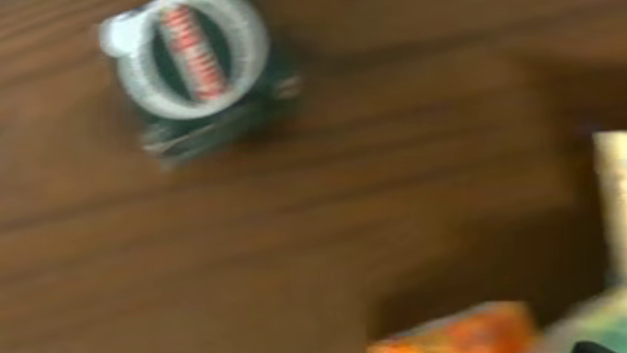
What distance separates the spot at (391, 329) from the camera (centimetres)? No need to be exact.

24 cm or so.

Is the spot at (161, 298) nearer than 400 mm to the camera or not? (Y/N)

Y

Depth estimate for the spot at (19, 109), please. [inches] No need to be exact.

Close to 10 in.

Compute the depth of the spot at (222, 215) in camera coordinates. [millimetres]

Roughly 247 mm from the viewpoint.

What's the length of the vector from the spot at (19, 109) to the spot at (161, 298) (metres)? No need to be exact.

Best guess: 0.11 m.

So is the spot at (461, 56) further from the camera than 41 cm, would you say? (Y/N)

N

